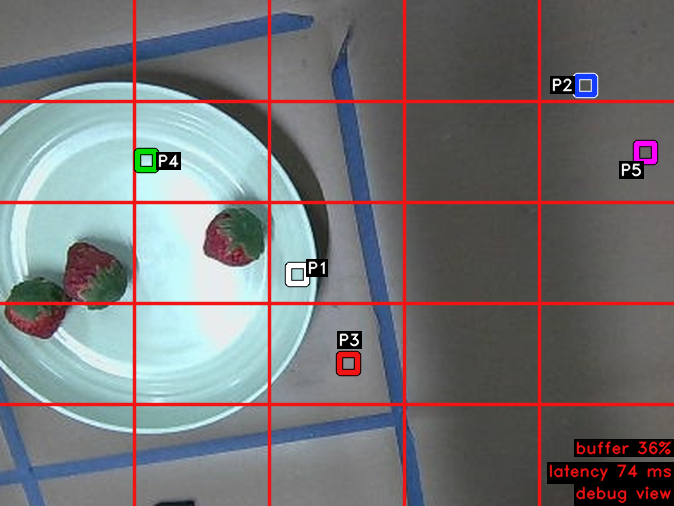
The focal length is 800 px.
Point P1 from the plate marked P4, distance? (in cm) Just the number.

10.2

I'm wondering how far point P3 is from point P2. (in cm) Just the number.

20.5

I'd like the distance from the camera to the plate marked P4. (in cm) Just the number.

43.4

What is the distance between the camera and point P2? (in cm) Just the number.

41.8

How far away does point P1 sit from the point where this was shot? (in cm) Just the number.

44.2

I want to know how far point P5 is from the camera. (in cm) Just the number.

42.7

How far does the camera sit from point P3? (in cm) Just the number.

46.9

